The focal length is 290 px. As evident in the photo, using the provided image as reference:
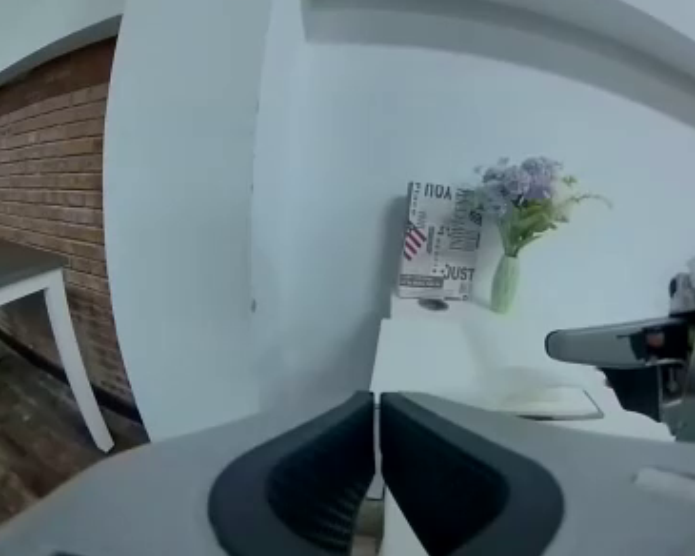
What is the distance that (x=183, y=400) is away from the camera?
67.2 cm

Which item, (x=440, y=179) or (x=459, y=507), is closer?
(x=459, y=507)

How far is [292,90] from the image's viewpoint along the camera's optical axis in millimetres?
544

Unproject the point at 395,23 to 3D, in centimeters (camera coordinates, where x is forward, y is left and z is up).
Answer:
(50.9, -9.7, 58.0)

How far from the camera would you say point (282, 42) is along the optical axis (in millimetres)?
452

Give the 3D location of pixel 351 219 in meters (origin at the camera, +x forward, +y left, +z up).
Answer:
(0.659, -0.008, 0.135)

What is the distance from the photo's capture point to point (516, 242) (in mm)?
524

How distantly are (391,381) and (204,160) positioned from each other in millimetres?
486

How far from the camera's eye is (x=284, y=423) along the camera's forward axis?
0.085m

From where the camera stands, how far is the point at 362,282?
0.700m

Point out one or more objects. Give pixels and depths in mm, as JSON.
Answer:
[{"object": "notebook", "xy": [516, 391], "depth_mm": 310}]

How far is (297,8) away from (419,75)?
1.005 ft

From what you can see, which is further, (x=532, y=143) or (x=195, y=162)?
(x=532, y=143)

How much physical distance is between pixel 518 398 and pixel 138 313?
2.525 feet

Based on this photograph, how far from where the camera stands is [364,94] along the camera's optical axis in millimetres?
570

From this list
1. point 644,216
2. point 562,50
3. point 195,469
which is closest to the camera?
point 195,469

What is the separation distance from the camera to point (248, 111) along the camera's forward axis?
1.453 feet

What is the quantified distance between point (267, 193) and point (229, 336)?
30.0 centimetres
